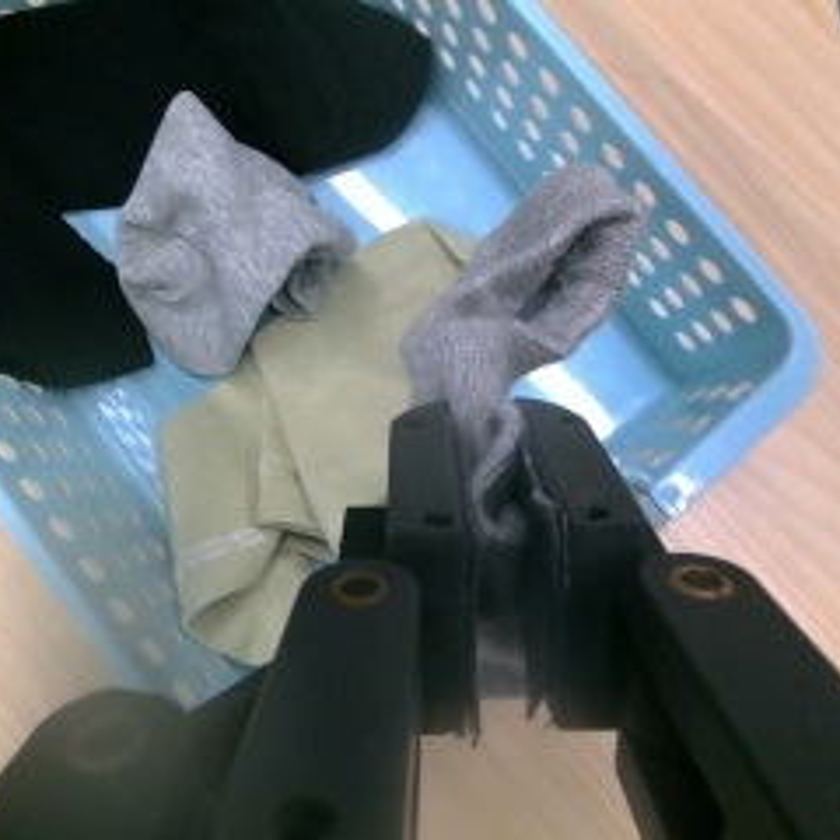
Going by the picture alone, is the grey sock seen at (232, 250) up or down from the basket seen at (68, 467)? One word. up
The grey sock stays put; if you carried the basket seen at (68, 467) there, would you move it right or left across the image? right
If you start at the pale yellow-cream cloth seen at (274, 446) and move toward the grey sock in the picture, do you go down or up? up
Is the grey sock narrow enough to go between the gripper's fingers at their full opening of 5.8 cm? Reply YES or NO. NO
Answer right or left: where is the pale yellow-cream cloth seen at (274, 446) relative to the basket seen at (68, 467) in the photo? right
